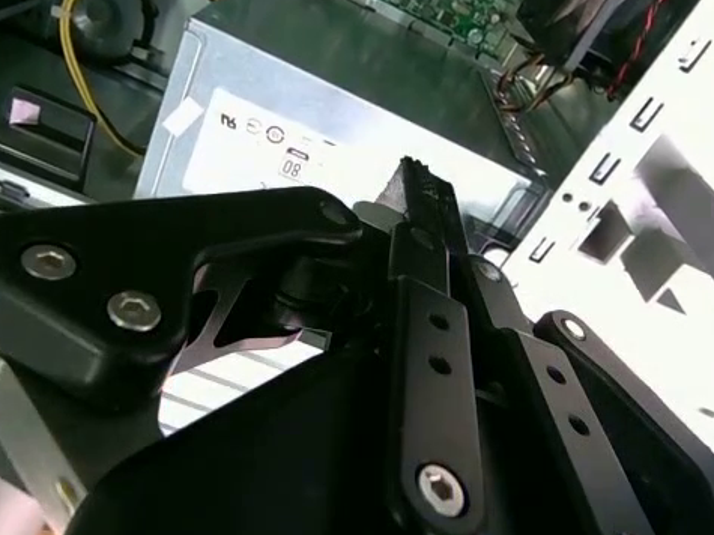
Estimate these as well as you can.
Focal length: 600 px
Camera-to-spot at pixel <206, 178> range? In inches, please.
~8.9 inches.
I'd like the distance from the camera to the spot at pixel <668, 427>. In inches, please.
~3.8 inches.
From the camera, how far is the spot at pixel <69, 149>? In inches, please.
~8.9 inches.
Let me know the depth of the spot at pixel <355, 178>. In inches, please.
~8.7 inches.
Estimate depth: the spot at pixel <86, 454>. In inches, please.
~2.8 inches.
